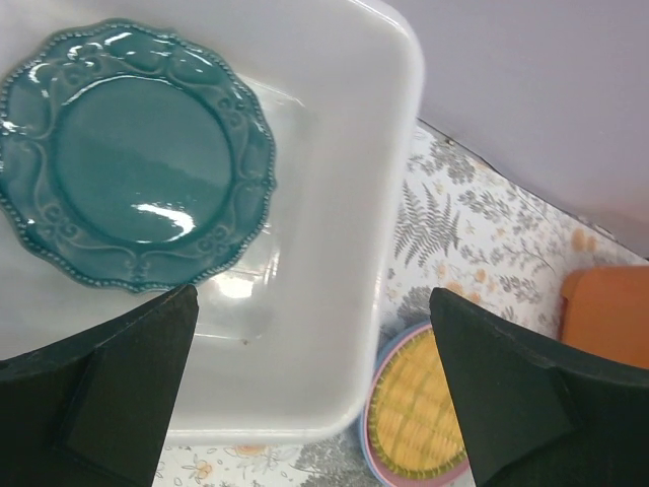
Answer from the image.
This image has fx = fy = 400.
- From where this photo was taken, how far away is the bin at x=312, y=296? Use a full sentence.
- The bin at x=312, y=296 sits 33.9 cm from the camera.
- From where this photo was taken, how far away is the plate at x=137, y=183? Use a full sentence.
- The plate at x=137, y=183 sits 31.3 cm from the camera.
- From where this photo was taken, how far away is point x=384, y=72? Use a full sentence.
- Point x=384, y=72 sits 30.0 cm from the camera.
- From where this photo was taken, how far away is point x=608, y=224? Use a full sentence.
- Point x=608, y=224 sits 65.0 cm from the camera.
